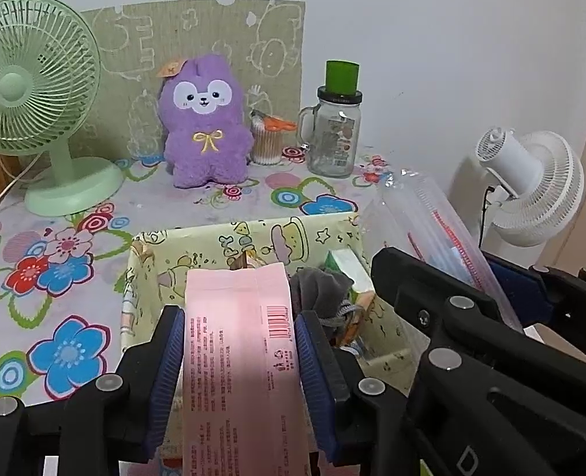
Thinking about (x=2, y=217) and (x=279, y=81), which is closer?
(x=2, y=217)

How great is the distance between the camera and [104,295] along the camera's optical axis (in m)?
0.333

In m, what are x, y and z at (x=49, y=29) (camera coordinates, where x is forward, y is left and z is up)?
(0.275, 0.261, 0.235)

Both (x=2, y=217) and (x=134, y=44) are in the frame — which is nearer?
(x=2, y=217)

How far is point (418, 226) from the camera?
11.4 cm

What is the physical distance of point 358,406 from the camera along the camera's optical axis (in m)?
0.074

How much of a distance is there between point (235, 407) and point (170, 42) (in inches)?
23.14

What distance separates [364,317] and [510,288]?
0.190 metres

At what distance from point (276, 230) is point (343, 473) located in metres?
0.204

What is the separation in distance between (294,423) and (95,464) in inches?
2.56

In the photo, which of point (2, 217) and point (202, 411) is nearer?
point (202, 411)

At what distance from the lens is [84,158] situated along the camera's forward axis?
0.546 meters

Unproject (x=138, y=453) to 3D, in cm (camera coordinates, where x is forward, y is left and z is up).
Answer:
(6.0, 3.1, -4.6)

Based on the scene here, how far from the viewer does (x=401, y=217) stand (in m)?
0.119

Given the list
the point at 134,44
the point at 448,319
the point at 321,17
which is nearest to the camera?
the point at 448,319

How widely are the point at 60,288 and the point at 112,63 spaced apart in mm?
399

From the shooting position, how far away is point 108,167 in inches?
20.48

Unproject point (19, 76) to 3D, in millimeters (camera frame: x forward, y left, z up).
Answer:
(277, 298, 182)

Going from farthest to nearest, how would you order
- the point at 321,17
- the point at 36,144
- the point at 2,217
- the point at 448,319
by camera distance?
1. the point at 321,17
2. the point at 2,217
3. the point at 36,144
4. the point at 448,319

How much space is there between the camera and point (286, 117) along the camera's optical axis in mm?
650

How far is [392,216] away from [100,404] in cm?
10.6

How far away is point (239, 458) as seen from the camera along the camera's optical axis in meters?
0.090

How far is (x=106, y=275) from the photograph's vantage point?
0.358 meters
